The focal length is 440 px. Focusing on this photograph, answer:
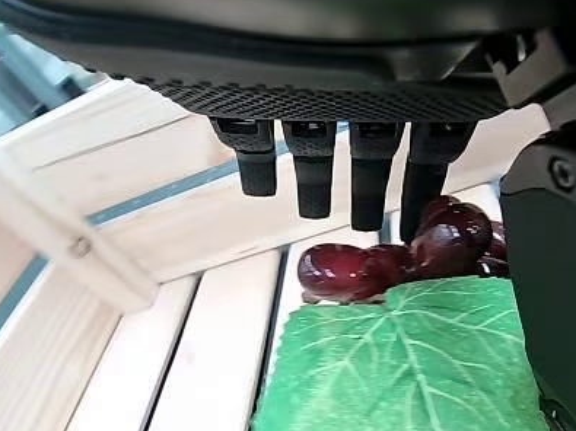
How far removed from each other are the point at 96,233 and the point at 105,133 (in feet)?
0.237

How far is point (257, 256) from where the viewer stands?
30.1 centimetres

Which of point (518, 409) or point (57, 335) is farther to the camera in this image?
point (57, 335)

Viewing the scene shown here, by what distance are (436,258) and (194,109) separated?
0.101 metres

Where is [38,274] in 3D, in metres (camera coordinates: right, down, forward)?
(-0.154, 0.038, 0.292)

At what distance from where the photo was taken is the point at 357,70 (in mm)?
64

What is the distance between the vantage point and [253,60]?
65 mm

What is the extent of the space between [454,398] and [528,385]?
0.019 m

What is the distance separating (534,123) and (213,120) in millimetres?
192

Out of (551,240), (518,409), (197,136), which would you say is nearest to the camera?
(551,240)

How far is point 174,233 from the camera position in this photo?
1.027 ft

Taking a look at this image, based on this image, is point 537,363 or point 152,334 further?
point 152,334

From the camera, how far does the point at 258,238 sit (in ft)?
1.002

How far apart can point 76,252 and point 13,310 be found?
0.052 meters

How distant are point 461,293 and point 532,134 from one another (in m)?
0.147

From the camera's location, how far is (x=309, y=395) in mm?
124

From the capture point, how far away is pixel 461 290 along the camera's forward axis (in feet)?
0.431

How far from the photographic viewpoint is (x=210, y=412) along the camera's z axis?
0.220 metres

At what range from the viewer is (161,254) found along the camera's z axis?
0.320 m

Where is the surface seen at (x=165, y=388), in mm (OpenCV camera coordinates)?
(-67, 96, 247)

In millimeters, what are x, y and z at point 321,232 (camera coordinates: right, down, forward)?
(22, 11, 294)

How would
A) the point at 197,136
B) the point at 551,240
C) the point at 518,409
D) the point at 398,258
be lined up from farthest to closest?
the point at 197,136, the point at 398,258, the point at 518,409, the point at 551,240

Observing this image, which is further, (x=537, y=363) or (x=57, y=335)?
(x=57, y=335)
